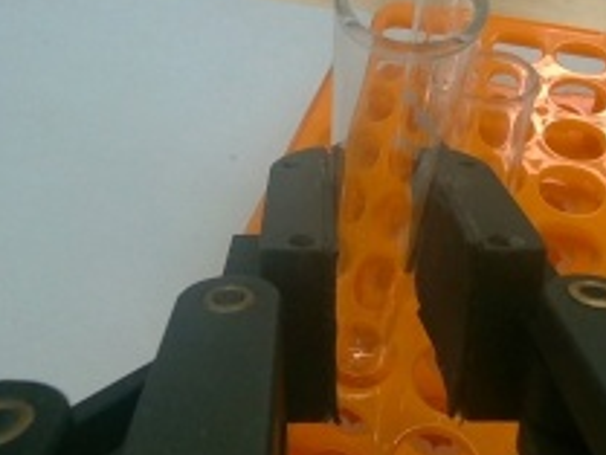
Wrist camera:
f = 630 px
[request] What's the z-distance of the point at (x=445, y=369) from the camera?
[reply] 86 mm
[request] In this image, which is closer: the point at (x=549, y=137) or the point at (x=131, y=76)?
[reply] The point at (x=549, y=137)
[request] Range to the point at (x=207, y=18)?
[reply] 332 mm
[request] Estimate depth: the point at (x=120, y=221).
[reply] 244 mm
